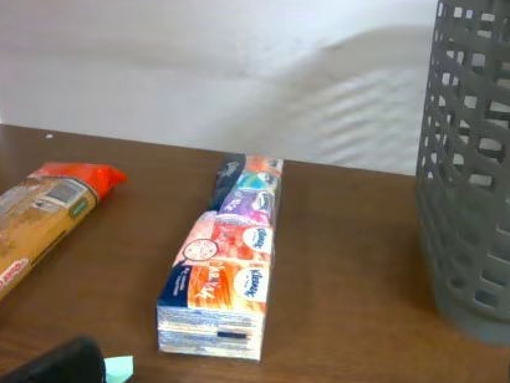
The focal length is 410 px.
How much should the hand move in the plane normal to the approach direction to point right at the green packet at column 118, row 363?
To line the gripper up with the green packet at column 118, row 363 in its own frame, it should move 11.8 cm left and 11.4 cm down.
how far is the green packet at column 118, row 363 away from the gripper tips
The gap between the jaw tips and the green packet at column 118, row 363 is about 19.5 cm.
